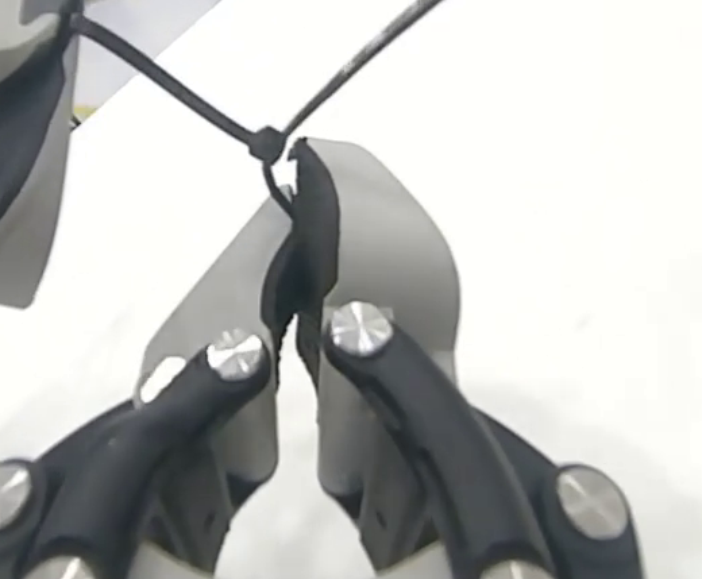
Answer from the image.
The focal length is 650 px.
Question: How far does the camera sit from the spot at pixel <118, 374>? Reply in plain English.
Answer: Close to 12.0 in.

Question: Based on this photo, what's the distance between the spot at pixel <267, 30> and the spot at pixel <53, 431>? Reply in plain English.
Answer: The distance is about 14.9 in.

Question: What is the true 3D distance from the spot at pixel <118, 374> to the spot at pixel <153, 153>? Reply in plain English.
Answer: Best guess: 8.6 in.

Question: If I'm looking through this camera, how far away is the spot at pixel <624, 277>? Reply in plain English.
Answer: Roughly 8.4 in.

